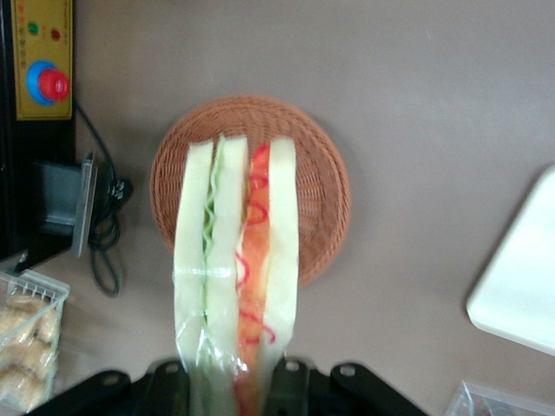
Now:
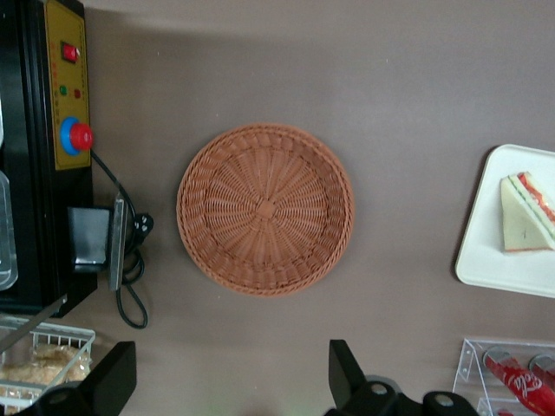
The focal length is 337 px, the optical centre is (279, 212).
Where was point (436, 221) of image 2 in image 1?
[455, 246]
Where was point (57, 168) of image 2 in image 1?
[20, 117]
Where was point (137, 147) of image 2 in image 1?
[122, 105]
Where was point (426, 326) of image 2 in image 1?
[419, 361]
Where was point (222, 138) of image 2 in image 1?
[206, 109]
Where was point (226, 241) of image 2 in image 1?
hidden
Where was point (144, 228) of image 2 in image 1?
[119, 195]
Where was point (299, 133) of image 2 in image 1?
[297, 114]
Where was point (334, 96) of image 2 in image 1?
[352, 74]
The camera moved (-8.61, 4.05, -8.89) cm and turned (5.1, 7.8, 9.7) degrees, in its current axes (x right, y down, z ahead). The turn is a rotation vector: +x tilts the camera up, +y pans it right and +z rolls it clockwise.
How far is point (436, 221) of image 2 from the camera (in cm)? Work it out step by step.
Same point in image 1: (455, 246)
Lens distortion: small
With the camera's turn undone = (455, 246) rotated by (-5.1, -7.8, -9.7) degrees = (407, 249)
Parallax in x = 407 - 436 = -29 px
Pixels from centre = 407 - 279 = 128 px
Depth = (focal length * move right - pixels from centre * move ahead) / parallax = (337 * (-8.61) - 128 * (-8.89)) / (-29) = (-2901.57 - (-1137.92)) / (-29) = -1763.65 / (-29) = 60.8 cm
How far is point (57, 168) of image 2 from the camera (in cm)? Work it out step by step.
Same point in image 1: (20, 117)
Lens distortion: small
With the camera's turn undone = (20, 117) rotated by (-5.1, -7.8, -9.7) degrees = (-68, 192)
Parallax in x = -68 - 57 = -125 px
Pixels from centre = -68 - 279 = -347 px
Depth = (focal length * move right - pixels from centre * move ahead) / parallax = (337 * (-8.61) - (-347) * (-8.89)) / (-125) = (-2901.57 - 3084.83) / (-125) = -5986.4 / (-125) = 47.9 cm
